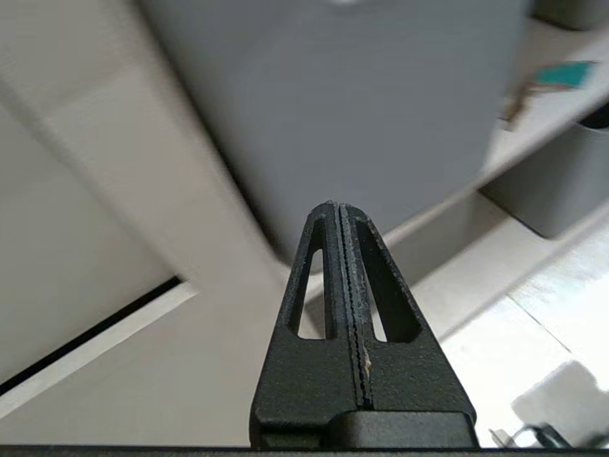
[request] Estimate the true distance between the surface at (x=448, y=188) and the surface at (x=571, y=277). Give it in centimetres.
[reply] Roughly 54.5 cm in a straight line.
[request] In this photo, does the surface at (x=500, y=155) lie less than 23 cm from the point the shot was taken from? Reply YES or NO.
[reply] NO.
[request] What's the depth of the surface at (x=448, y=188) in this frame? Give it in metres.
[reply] 0.402 m or so.
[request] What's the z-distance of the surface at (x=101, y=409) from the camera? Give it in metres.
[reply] The surface at (x=101, y=409) sits about 0.287 m away.
